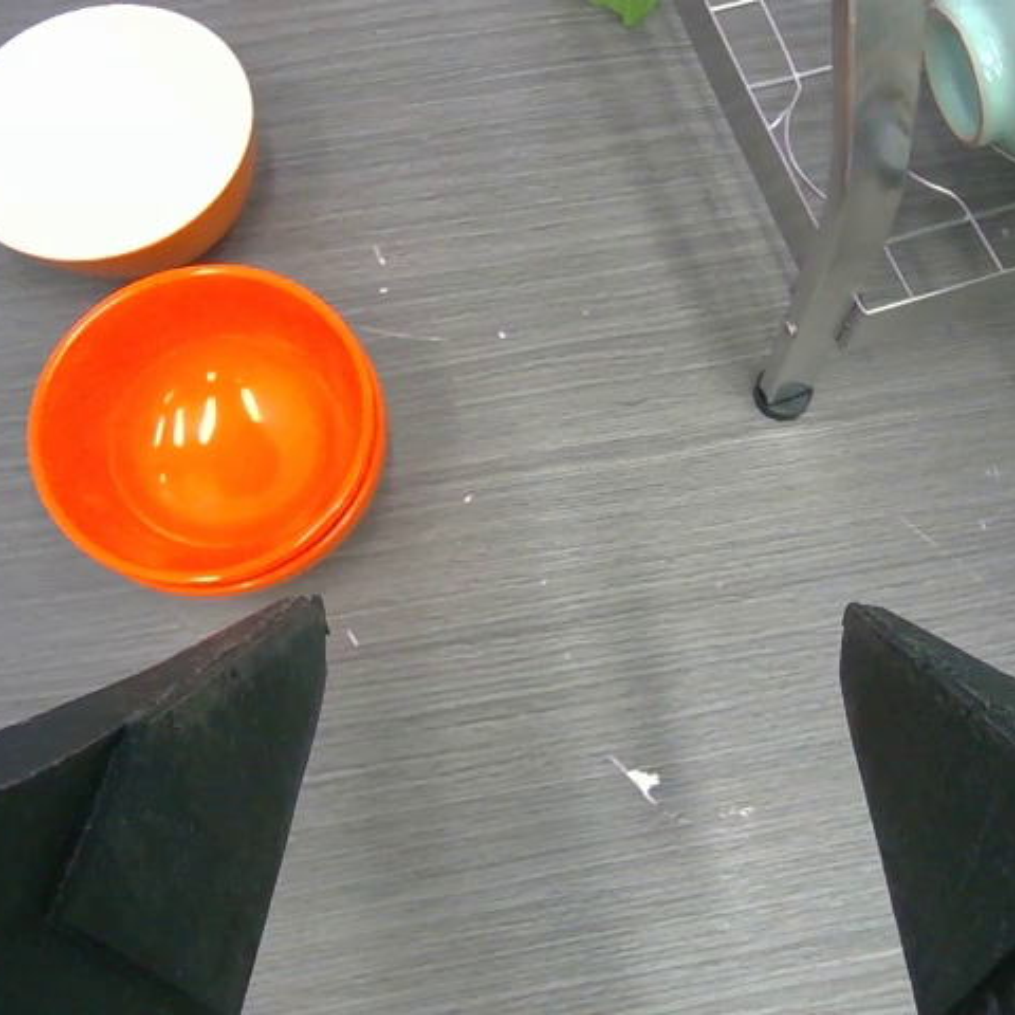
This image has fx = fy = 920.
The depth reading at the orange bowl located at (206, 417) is 323 millimetres.
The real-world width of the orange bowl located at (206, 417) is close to 111 millimetres.
